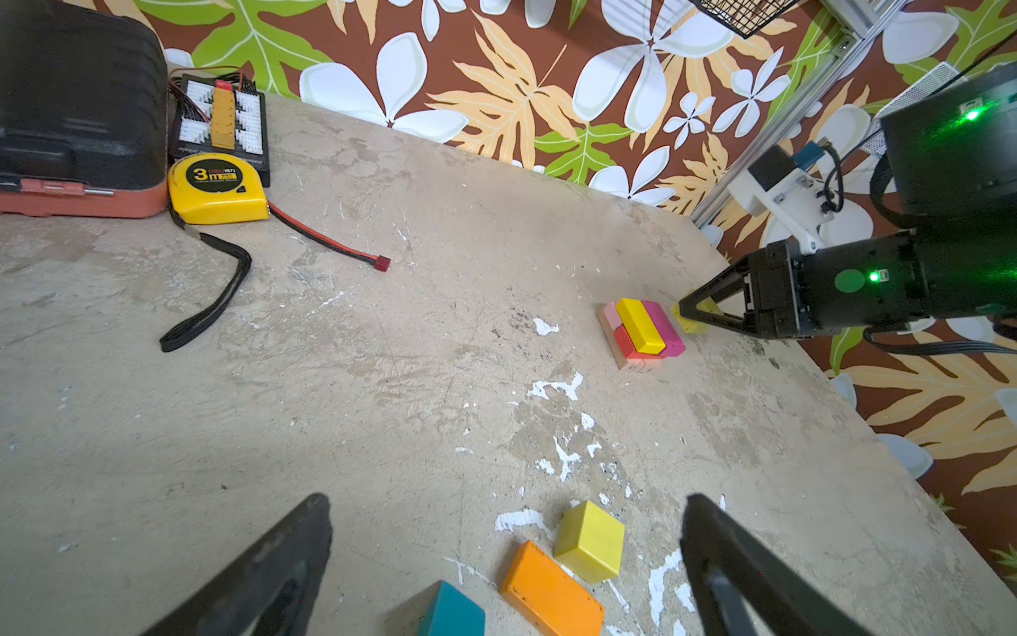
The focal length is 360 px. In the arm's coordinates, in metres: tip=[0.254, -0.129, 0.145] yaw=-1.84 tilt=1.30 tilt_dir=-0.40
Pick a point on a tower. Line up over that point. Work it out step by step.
Tower: at (641, 333)
Where the gripper would land: (392, 613)
Gap right in the image ~ 0.193 m
Gap up in the image ~ 0.210 m
Image right, in the arm's axes = (cos(yaw), sin(yaw)) = (cos(-1.84), sin(-1.84)) = (-0.266, -0.964)
Image up, in the arm's axes = (-sin(yaw), cos(yaw)) = (0.964, -0.266)
Move = gap right * image right + gap up * image up = 0.193 * (-0.266, -0.964) + 0.210 * (0.964, -0.266) = (0.151, -0.242) m
Goal = tip + move = (0.254, -0.129) + (0.151, -0.242) = (0.405, -0.371) m
Distance to move = sqrt(0.151**2 + (-0.242)**2) = 0.285 m
Lined up before moving (within 0.02 m)? 0.285 >= 0.02, so no
